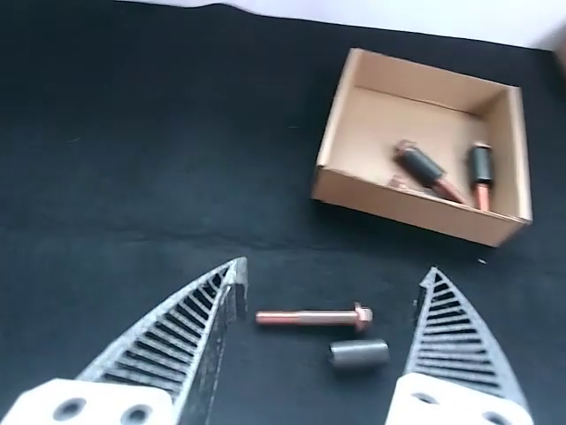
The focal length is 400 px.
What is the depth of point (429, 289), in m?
0.11
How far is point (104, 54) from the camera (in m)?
0.36
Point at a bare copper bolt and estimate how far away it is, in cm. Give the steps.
Position in the image: (309, 315)
Endpoints: (263, 311), (371, 317)
Span in the image = √((371 - 263)² + (317 - 311)²) = 108 px
Physical span ≈ 7.1 cm
Depth = focal length · physical span / span in the image = 400 · 7.1 / 108 = 26.3 cm
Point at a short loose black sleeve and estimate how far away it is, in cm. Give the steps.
Position in the image: (360, 355)
Endpoints: (331, 355), (388, 353)
Span in the image = √((388 - 331)² + (355 - 353)²) = 57 px
Physical span ≈ 3.5 cm
Depth = focal length · physical span / span in the image = 400 · 3.5 / 57 = 24.6 cm
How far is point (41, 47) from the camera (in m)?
0.35
